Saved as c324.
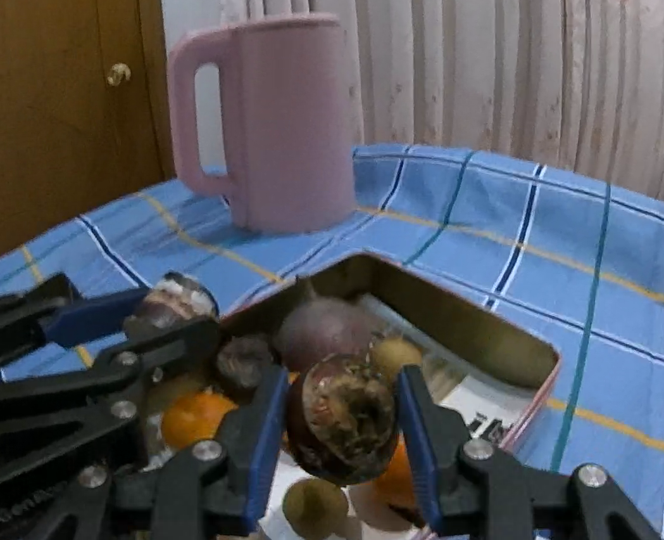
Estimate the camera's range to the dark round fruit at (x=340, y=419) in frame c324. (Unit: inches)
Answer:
~3.9 inches
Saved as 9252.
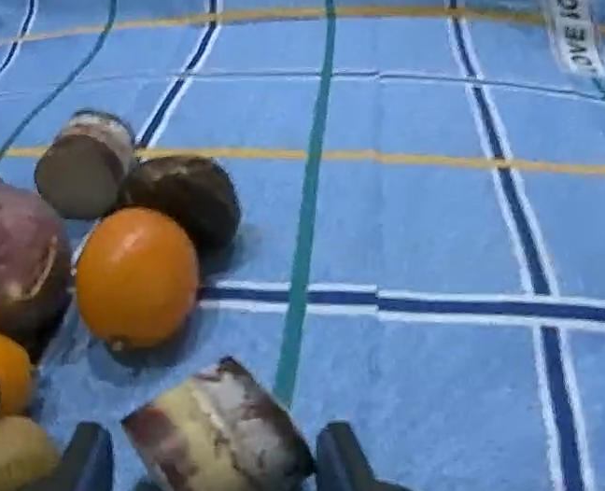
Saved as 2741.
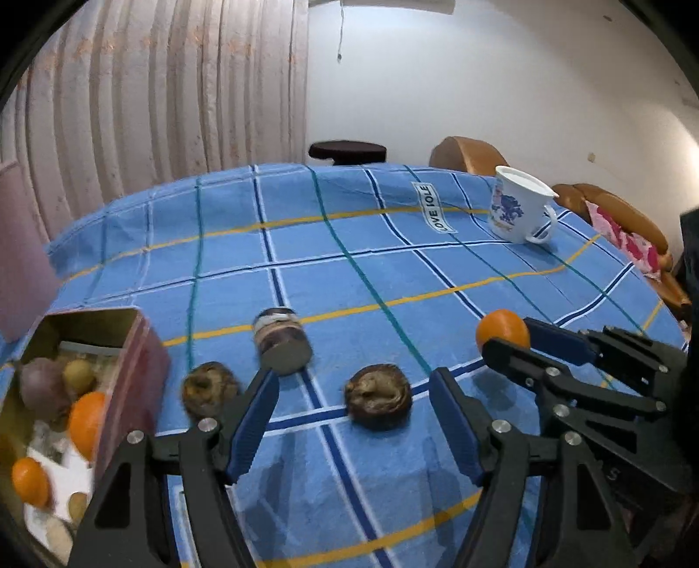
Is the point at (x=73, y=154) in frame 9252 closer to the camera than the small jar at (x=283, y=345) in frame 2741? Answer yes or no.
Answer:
No
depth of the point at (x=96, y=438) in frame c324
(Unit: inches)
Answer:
~2.7 inches
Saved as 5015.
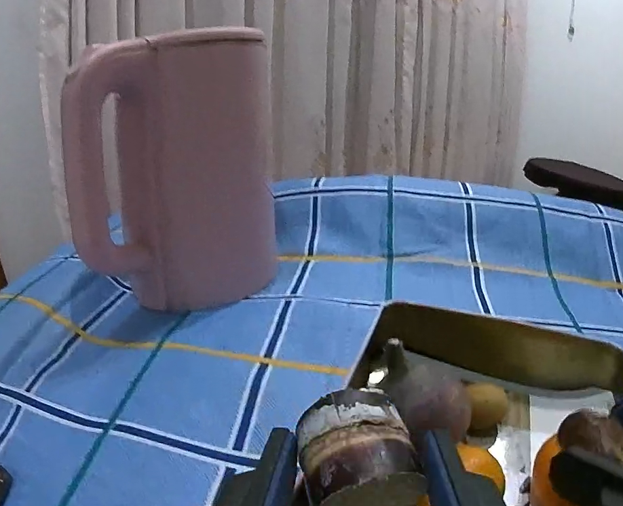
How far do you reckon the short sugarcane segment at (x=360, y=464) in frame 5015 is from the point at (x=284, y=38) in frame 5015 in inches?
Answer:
~48.5 inches
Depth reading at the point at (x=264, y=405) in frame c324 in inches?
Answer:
~3.6 inches
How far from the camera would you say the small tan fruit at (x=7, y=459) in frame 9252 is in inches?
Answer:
~4.3 inches
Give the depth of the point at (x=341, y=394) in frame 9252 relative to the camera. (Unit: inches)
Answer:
~5.7 inches
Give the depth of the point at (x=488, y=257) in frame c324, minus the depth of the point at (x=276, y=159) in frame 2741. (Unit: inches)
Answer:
-61.0 inches
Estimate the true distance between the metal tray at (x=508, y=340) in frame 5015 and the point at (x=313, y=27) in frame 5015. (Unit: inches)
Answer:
~45.7 inches
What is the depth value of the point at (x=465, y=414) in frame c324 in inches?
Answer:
~7.4 inches
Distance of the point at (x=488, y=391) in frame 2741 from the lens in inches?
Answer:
~6.3 inches
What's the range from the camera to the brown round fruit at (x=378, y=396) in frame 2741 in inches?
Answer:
~5.3 inches
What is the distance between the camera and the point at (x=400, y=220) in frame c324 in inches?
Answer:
~15.5 inches
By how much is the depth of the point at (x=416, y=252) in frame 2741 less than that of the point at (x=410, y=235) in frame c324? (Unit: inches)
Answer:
3.1 inches
